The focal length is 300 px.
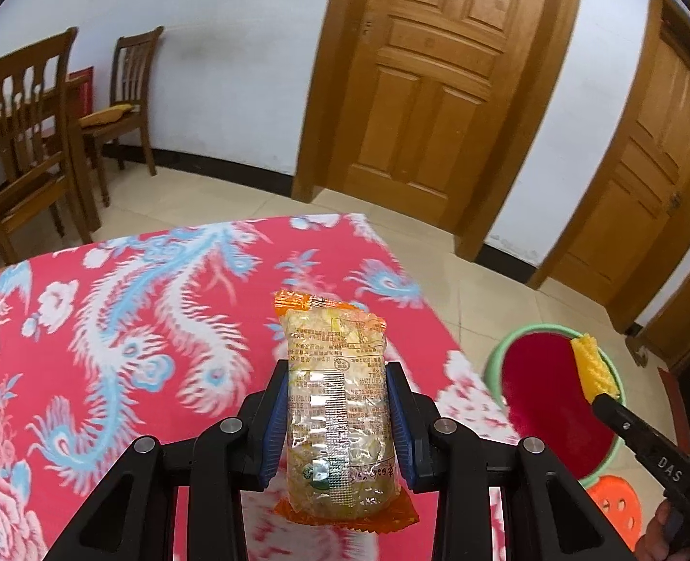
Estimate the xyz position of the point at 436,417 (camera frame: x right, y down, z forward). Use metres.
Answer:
(0.029, 0.043, 0.084)

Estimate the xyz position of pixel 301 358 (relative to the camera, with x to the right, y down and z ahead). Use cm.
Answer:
(-1.7, 3.0, 11.1)

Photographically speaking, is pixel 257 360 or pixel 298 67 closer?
pixel 257 360

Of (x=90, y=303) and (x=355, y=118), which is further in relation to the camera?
(x=355, y=118)

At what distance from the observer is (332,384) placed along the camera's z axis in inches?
4.14

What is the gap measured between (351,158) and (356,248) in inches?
50.27

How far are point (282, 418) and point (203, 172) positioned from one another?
1.769 m

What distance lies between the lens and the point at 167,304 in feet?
0.798

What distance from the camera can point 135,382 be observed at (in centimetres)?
18.3

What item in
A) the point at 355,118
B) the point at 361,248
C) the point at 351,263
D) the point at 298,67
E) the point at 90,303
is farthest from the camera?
the point at 355,118

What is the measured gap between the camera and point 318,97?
112.5cm

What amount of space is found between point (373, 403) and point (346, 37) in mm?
1415

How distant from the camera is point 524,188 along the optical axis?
1.119 metres

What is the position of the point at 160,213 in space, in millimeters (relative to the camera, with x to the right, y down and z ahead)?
(-895, -336, 1226)

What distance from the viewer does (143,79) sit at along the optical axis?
3.418 feet

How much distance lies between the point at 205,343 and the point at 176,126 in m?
1.697

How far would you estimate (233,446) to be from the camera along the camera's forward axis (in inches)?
2.73

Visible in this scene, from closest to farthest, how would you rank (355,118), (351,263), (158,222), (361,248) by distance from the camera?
(351,263), (361,248), (158,222), (355,118)

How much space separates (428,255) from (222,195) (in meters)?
1.081

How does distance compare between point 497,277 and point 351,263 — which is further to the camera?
point 497,277

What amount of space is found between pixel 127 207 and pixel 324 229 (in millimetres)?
1417

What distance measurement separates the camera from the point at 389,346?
267 mm

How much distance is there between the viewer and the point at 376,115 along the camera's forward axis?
1.312m
